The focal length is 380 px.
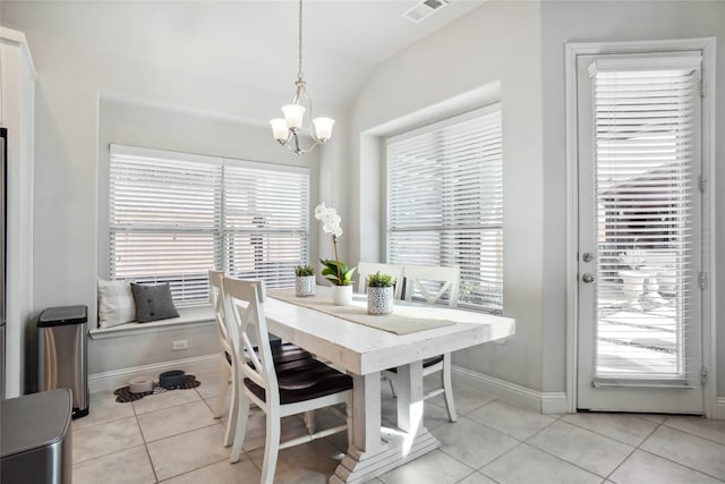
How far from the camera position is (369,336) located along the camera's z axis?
67.9 inches

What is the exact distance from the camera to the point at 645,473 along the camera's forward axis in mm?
1914

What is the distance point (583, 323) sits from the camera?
102 inches

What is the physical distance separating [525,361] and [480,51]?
7.84ft

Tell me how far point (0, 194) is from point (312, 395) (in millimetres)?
2162

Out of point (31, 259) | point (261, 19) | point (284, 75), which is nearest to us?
point (31, 259)

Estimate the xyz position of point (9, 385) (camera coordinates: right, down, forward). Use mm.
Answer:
(-2107, 859, 2268)

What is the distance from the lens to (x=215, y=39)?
10.7ft

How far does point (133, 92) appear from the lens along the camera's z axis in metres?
3.19

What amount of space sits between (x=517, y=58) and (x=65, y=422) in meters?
3.18

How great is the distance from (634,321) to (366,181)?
276 cm

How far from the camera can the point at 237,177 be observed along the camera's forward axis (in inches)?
158

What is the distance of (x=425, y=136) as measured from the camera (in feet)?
12.5

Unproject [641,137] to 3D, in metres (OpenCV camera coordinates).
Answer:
(1.85, -0.69, 2.51)

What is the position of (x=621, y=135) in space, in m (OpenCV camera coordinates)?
(1.73, -0.71, 2.54)

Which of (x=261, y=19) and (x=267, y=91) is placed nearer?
(x=261, y=19)

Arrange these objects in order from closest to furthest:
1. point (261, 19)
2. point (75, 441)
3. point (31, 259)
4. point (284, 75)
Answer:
point (75, 441) < point (31, 259) < point (261, 19) < point (284, 75)

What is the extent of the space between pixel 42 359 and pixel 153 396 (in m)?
0.78

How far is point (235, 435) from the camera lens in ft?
7.07

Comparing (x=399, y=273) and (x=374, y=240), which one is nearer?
(x=399, y=273)

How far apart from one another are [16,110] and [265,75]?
2.00 m

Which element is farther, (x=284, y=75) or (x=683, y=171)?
(x=284, y=75)

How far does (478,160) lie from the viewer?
333 centimetres
